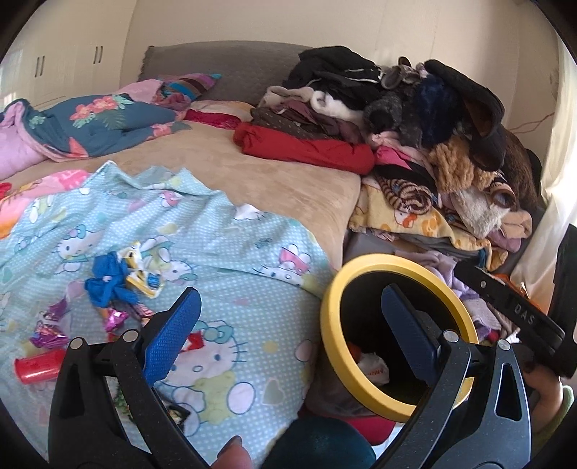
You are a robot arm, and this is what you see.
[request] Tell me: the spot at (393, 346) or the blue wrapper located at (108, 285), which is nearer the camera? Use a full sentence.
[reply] Between the spot at (393, 346) and the blue wrapper located at (108, 285), the one more in the foreground is the blue wrapper located at (108, 285).
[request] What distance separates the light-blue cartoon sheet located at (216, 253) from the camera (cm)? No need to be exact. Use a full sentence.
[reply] The light-blue cartoon sheet located at (216, 253) is at a depth of 30 centimetres.
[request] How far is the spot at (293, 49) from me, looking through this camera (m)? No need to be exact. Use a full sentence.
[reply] The z-distance from the camera to the spot at (293, 49) is 1.13 metres.
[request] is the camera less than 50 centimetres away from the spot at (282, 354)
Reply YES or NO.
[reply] YES
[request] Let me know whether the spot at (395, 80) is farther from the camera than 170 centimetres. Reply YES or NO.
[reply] NO
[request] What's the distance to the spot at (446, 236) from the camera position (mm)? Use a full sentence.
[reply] The depth of the spot at (446, 236) is 697 millimetres.
